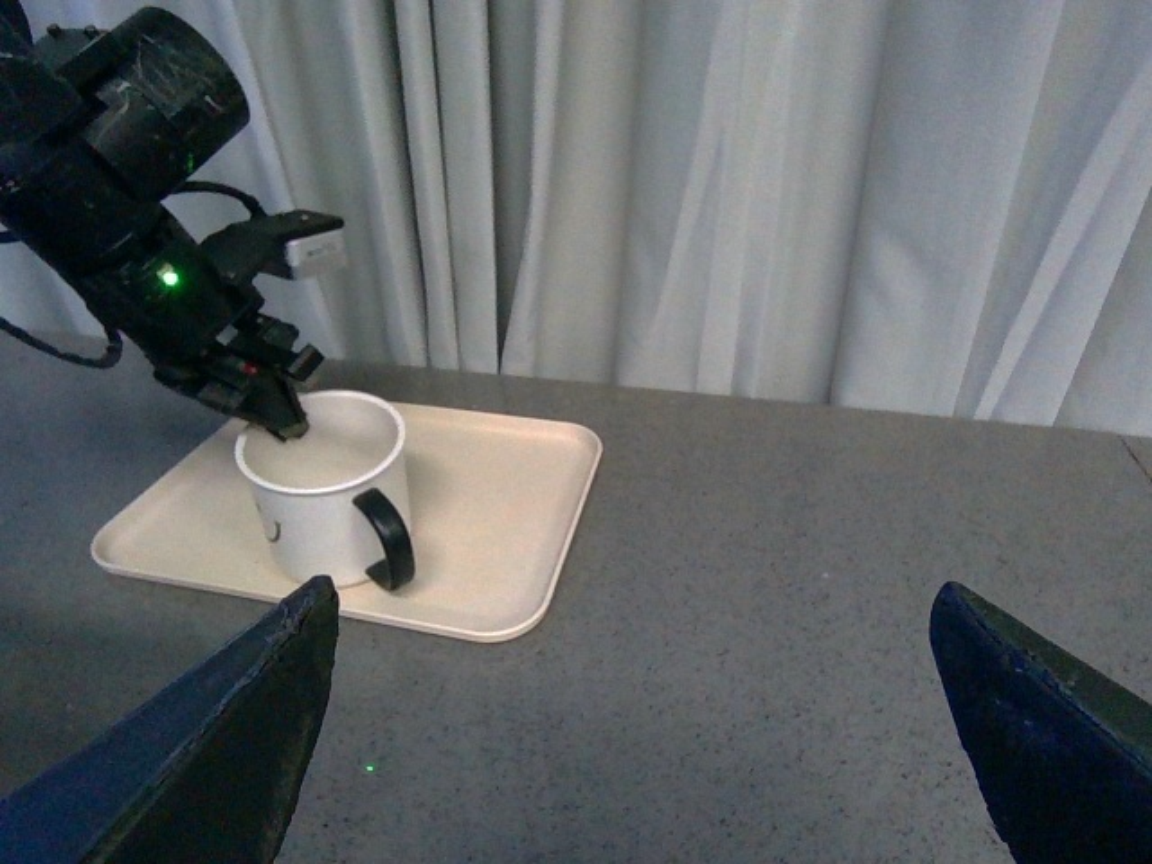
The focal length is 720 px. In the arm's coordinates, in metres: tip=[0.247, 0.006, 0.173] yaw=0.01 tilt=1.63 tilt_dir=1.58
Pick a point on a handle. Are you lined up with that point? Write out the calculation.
Handle: at (393, 571)
Going straight down, the gripper lands: below the picture
Offset right in the picture ≈ -0.116 m
Offset up in the picture ≈ 0.248 m
Picture right, in the arm's axes = (cos(yaw), sin(yaw)) = (cos(0.01), sin(0.01)) = (1.000, 0.010)
Picture up, in the arm's axes = (-sin(yaw), cos(yaw)) = (-0.010, 1.000)
Move = offset right × picture right + offset up × picture up = -0.116 × (1.000, 0.010) + 0.248 × (-0.010, 1.000) = (-0.118, 0.247) m
New position = tip + move = (0.247, 0.006) + (-0.118, 0.247) = (0.129, 0.253) m
Length of the move = √((-0.118)² + 0.247²) = 0.274 m
Lined up (within 0.02 m)? 0.274 ≥ 0.02, so no
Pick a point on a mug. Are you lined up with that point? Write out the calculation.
Mug: at (346, 449)
Going straight down, the gripper lands: below the picture
Offset right in the picture ≈ -0.161 m
Offset up in the picture ≈ 0.333 m
Picture right, in the arm's axes = (cos(yaw), sin(yaw)) = (cos(0.01), sin(0.01)) = (1.000, 0.010)
Picture up, in the arm's axes = (-sin(yaw), cos(yaw)) = (-0.010, 1.000)
Move = offset right × picture right + offset up × picture up = -0.161 × (1.000, 0.010) + 0.333 × (-0.010, 1.000) = (-0.164, 0.331) m
New position = tip + move = (0.247, 0.006) + (-0.164, 0.331) = (0.083, 0.337) m
Length of the move = √((-0.164)² + 0.331²) = 0.369 m
Lined up (within 0.02 m)? 0.369 ≥ 0.02, so no
